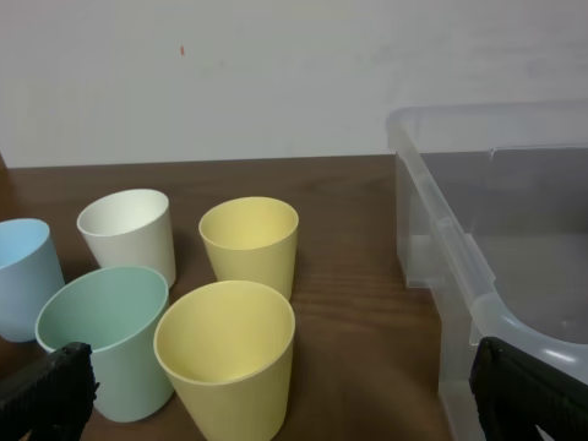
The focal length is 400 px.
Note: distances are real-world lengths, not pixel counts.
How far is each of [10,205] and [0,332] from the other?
0.283 meters

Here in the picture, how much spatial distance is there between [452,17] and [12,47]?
58.7 centimetres

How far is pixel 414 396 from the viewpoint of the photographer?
0.266m

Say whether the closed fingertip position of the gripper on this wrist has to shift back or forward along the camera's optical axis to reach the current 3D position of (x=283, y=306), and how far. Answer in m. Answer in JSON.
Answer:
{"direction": "forward", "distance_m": 0.132}

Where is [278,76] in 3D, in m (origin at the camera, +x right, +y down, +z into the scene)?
(-0.022, -0.195, 0.538)

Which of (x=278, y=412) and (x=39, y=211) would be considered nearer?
(x=278, y=412)

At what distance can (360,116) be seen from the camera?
0.563 m

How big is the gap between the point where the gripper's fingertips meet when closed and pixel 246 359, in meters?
0.182

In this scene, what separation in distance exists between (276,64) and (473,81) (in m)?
0.259

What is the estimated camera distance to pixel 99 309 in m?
0.270

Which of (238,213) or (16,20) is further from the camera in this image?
(16,20)

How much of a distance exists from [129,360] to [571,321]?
31.5cm

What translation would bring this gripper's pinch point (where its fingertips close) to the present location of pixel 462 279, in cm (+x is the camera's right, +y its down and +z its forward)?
(7.3, -1.0, 6.7)

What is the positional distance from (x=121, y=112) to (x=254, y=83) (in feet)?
0.670

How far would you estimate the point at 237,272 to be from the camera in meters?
0.298

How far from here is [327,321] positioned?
1.067 feet

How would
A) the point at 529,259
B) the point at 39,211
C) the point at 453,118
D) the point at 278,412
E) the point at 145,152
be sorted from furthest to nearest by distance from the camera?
the point at 145,152 > the point at 39,211 > the point at 529,259 > the point at 453,118 > the point at 278,412

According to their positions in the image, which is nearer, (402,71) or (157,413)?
(157,413)

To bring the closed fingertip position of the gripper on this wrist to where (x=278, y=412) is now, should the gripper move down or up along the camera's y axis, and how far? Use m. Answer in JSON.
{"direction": "down", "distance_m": 0.079}

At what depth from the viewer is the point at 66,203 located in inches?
20.49

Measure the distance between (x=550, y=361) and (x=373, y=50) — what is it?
46.5 cm

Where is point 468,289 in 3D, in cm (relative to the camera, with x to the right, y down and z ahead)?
(6.7, 2.7, 15.7)

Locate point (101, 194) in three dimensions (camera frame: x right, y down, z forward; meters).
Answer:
(-0.269, -0.037, 0.540)

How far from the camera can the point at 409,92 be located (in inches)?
21.31

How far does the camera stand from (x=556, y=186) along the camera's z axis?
1.188 feet

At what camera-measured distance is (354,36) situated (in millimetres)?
506

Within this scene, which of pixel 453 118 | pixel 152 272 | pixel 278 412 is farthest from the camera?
pixel 453 118
